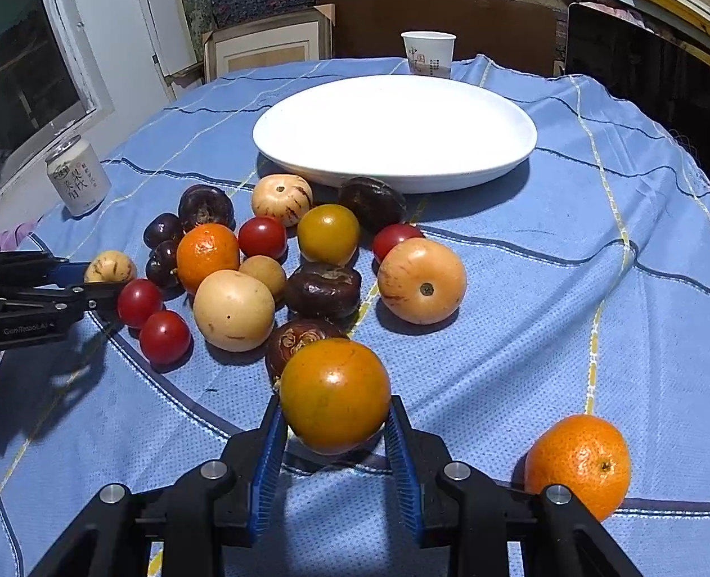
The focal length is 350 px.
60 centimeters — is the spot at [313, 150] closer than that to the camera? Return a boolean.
True
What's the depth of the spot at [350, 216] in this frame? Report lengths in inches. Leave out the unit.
7.7
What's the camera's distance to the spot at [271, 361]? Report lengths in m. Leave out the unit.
0.153
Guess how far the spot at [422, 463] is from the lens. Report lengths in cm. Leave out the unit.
7.9
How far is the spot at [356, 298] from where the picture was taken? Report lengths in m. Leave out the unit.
0.172
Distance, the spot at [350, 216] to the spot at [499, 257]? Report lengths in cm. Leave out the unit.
9.6
